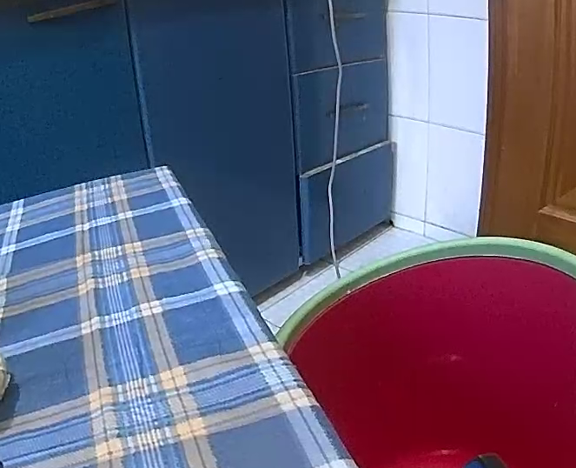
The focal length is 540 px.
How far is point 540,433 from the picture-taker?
397 millimetres

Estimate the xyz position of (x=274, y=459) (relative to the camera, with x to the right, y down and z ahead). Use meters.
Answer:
(-0.005, 0.091, 0.204)

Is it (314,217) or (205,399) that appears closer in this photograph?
(205,399)

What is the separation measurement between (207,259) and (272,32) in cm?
82.3

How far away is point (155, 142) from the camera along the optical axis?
928mm

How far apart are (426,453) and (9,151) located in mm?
698

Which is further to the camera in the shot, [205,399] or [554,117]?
[554,117]

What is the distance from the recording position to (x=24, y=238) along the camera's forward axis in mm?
421

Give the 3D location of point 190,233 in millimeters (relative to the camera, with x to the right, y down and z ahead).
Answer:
(-73, -1, 400)

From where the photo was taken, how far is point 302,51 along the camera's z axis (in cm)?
114.1

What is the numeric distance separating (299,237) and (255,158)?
26.8 centimetres

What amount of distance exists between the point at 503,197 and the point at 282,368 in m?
1.157

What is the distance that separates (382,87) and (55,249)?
1.170 metres

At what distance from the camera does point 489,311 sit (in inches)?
15.65

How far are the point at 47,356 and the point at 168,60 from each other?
0.733 meters

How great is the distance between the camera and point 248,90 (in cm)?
105.8

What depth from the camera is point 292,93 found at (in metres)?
1.150

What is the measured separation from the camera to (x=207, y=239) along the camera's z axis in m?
0.388

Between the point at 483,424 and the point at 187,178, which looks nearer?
the point at 483,424

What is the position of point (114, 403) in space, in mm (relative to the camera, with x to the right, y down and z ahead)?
(-84, 81, 238)

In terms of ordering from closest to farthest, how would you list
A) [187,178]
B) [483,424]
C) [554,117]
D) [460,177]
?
[483,424] < [187,178] < [554,117] < [460,177]

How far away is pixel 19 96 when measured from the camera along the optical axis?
0.715 meters

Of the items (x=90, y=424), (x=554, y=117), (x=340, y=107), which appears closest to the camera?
(x=90, y=424)
